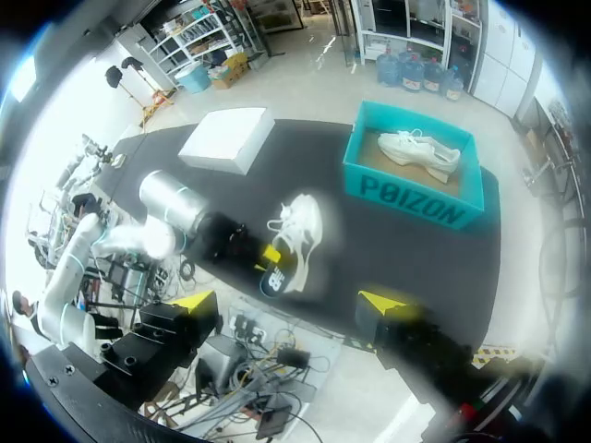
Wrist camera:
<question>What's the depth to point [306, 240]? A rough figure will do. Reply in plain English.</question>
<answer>Point [306, 240] sits 21 inches from the camera.</answer>
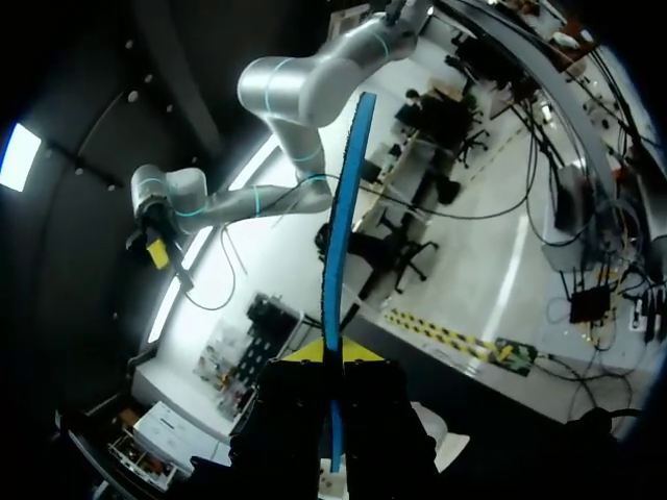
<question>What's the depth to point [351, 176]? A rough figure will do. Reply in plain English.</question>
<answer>Point [351, 176] sits 3 inches from the camera.</answer>
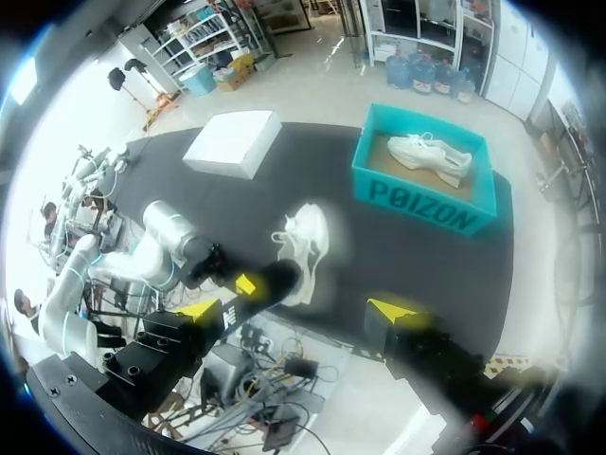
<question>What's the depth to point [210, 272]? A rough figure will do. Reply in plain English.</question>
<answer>Point [210, 272] sits 16 inches from the camera.</answer>
